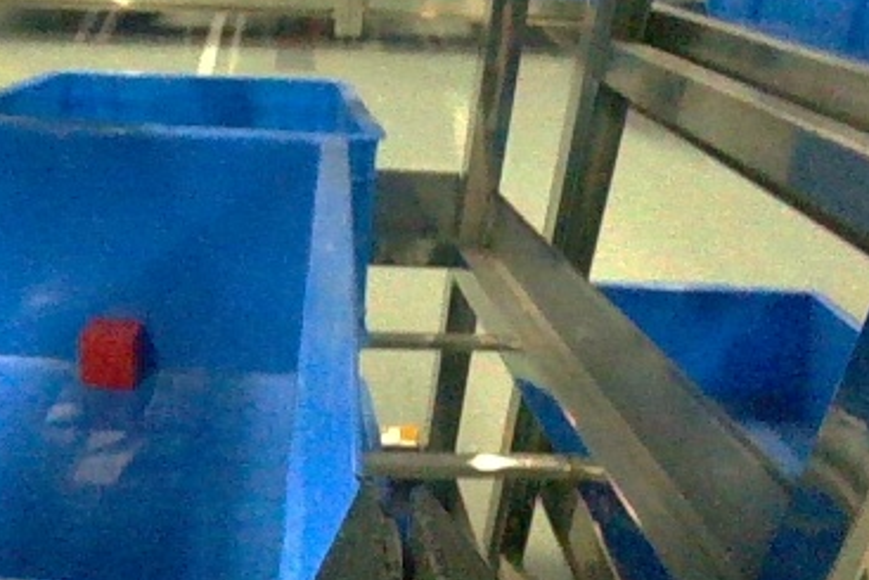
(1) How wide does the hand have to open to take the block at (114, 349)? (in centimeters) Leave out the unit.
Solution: 4.5
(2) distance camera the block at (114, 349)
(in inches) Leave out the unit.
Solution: 24.7
